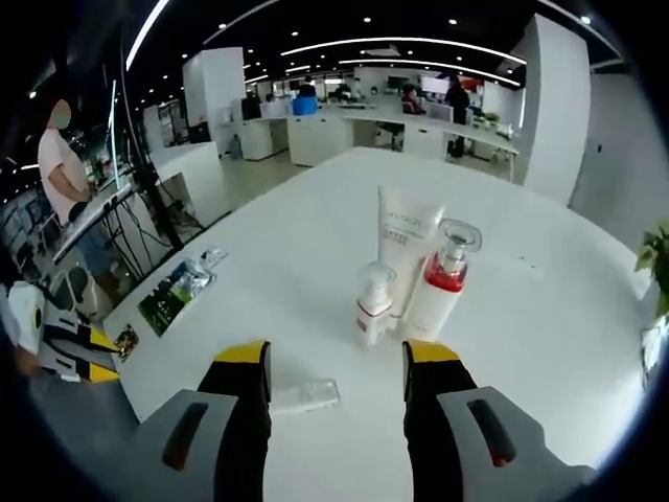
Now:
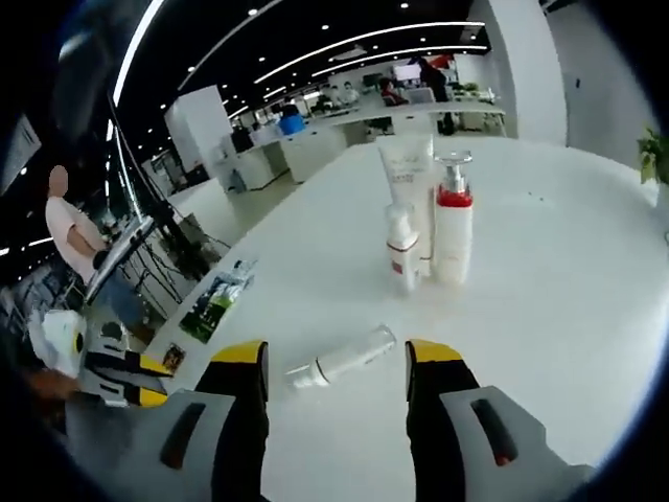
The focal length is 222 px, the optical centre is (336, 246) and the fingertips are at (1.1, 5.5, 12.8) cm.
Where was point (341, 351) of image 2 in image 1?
[285, 393]
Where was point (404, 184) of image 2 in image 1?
[394, 243]
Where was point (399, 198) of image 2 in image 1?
[385, 255]
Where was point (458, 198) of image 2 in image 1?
[448, 280]
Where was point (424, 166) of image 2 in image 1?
[423, 233]
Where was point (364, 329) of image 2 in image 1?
[314, 373]
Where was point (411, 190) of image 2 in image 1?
[400, 252]
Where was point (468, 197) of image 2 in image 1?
[460, 282]
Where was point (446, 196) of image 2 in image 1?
[437, 273]
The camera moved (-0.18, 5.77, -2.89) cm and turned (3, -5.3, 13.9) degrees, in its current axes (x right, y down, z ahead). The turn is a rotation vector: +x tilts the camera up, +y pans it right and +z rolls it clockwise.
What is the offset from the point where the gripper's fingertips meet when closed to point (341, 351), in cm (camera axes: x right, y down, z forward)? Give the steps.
In image 1: (285, 393)
Lens distortion: too large to triangulate
Depth ≈ 20.5 cm
Right of the camera ≈ 0.5 cm
Down from the camera ≈ 10.6 cm
From the fingertips = (right, down, depth) − fingertips = (0.5, 10.6, 20.5) − (1.1, 5.5, 12.8) = (-0.6, 5.1, 7.7) cm
If I closed now, would that point be between the fingertips? no
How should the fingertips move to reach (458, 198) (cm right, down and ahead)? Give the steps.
In image 1: (448, 280)
Lens distortion: too large to triangulate
Depth ≈ 18.3 cm
Right of the camera ≈ 11.6 cm
Down from the camera ≈ -4.6 cm
From the fingertips = (right, down, depth) − fingertips = (11.6, -4.6, 18.3) − (1.1, 5.5, 12.8) = (10.5, -10.1, 5.5) cm
If I closed now, would that point be between the fingertips? no
